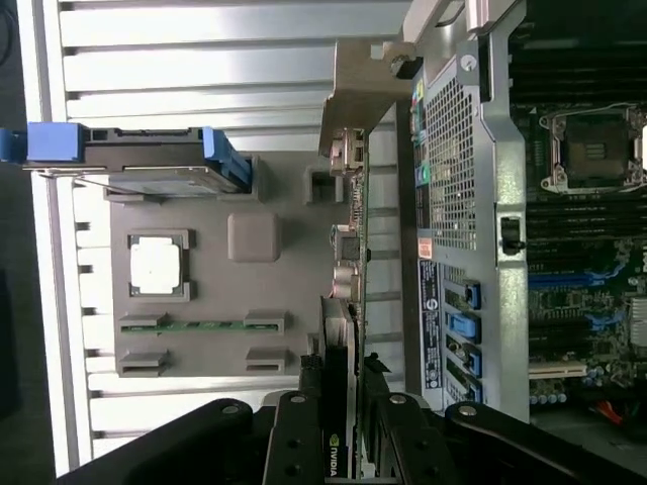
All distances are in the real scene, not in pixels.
Please estimate how far the point at (504, 245) lies from the point at (237, 181). No need to be exact. 18 centimeters
Estimate how far the point at (618, 287) lies from the point at (105, 444) in the physical scene. No need to be exact. 51 centimeters
How far away from the viewer does the point at (43, 73) sit? No need to be exact. 36 centimeters
Would you say the point at (237, 181) is behind the point at (504, 245), depth-wise, from the camera's view? Write 1 for yes and 0 for no. 1
What's the depth of the point at (618, 287) in this frame? No need to be exact. 36 centimeters
